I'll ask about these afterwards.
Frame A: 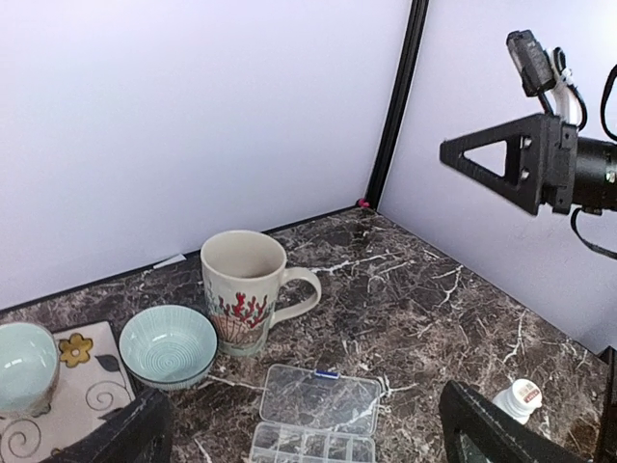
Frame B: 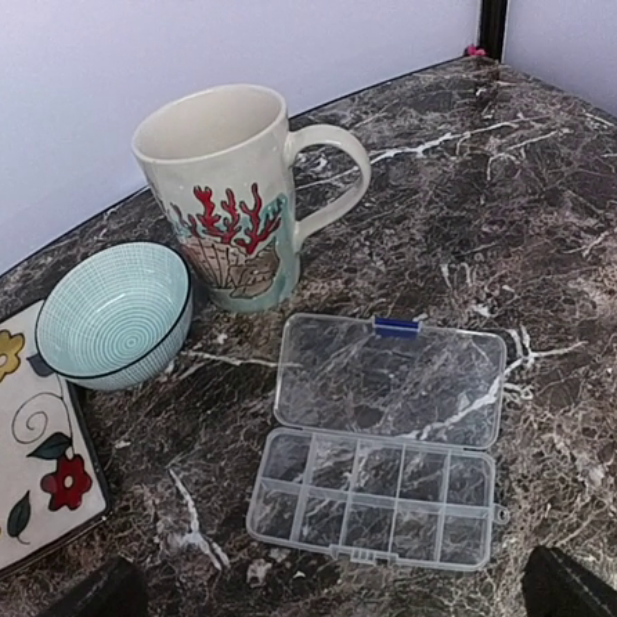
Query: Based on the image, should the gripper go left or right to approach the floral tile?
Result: left
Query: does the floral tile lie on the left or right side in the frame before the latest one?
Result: left
